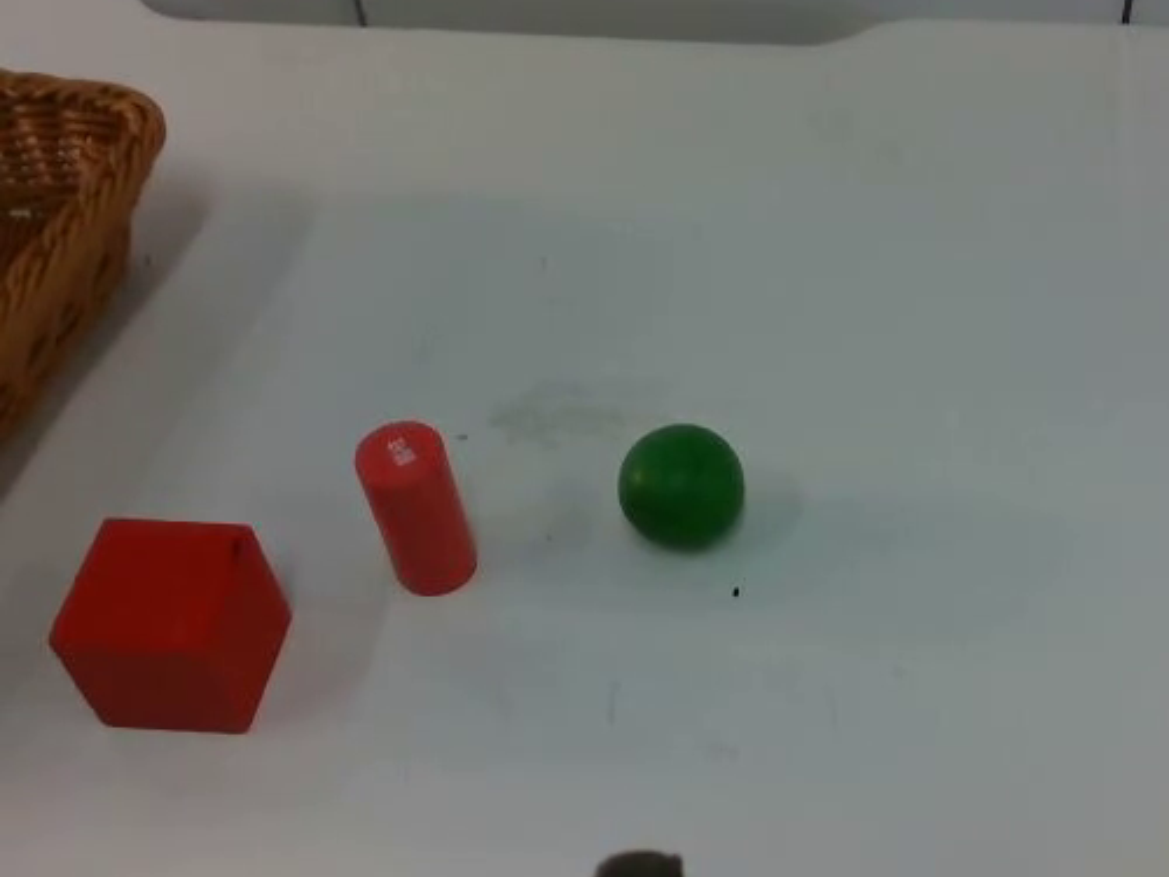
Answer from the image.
check: width of the cube < 100 millimetres? Return a boolean.
true

Depth estimate for the cube, please. Report lengths in millimetres.
428

